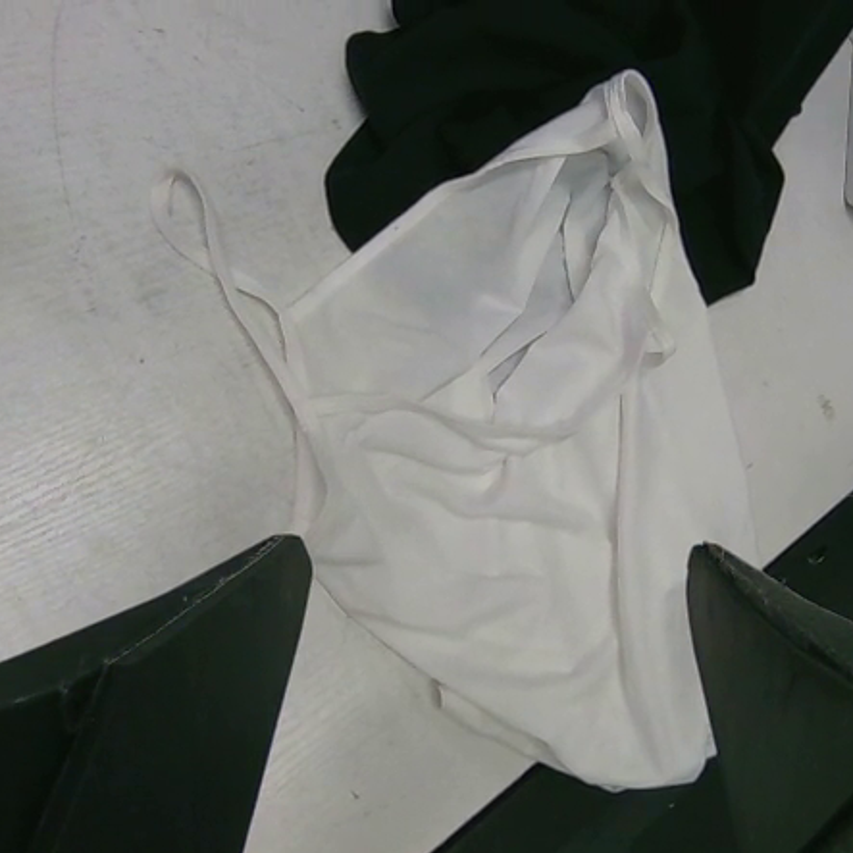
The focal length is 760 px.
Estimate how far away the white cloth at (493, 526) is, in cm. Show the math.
Physical size ≈ 26.9 cm
Endpoints: (417, 205), (550, 763)
Apparent size = √((550 - 417)² + (763 - 205)²) = 574 px
Depth = focal length × physical size / apparent size = 760 × 26.9 / 574 = 35.6 cm
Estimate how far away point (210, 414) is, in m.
0.312
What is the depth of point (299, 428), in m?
0.328
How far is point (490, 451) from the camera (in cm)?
36.3
